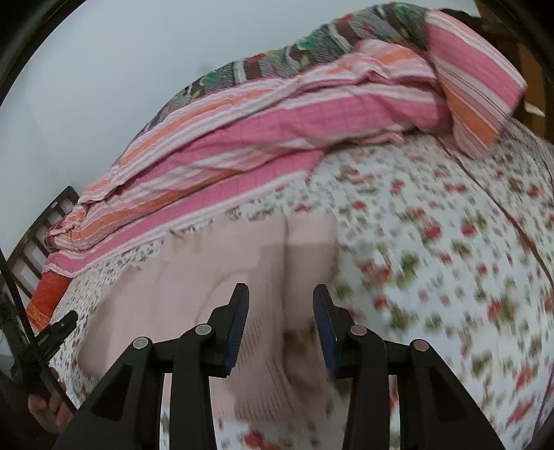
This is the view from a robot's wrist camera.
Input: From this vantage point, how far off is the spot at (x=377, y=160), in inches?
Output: 13.2 inches from the camera.
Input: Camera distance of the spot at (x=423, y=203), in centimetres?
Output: Approximately 21.7 centimetres.
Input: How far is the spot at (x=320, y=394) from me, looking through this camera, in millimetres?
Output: About 113 millimetres from the camera.
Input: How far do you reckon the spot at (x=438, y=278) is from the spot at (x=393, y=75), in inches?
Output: Just about 14.7 inches.
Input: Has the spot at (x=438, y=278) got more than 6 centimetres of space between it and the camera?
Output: Yes
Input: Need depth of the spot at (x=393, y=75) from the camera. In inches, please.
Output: Around 10.9 inches.
